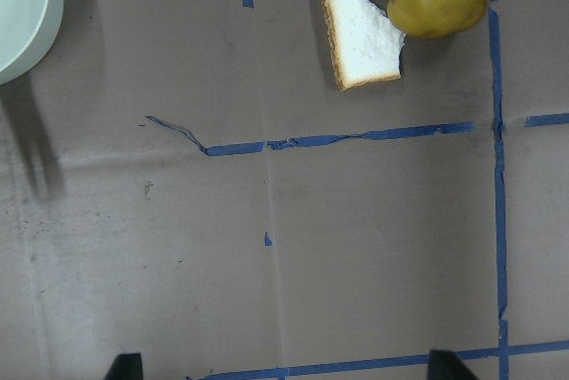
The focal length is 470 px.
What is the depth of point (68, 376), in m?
0.50
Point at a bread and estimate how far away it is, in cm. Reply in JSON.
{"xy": [366, 43], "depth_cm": 44.2}
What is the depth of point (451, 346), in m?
0.49
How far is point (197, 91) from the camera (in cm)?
46.3
